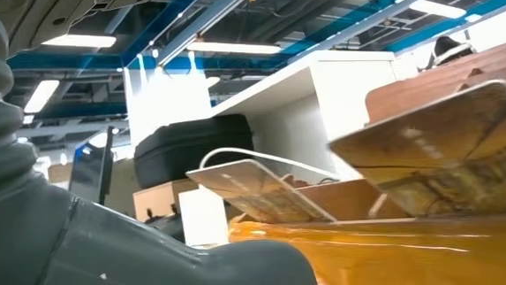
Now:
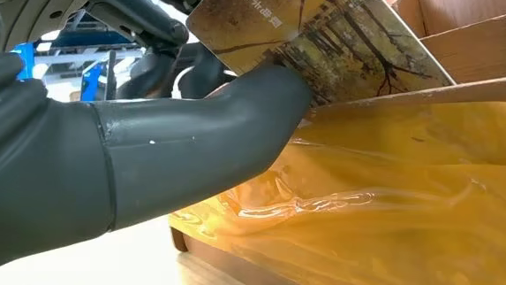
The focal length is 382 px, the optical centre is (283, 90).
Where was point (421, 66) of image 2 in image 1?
out of view
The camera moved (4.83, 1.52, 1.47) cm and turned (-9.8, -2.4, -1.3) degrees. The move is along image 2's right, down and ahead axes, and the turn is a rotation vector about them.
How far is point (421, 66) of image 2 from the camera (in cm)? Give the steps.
In image 1: out of view, so can't triangulate
Estimated depth ≈ 7.3 cm
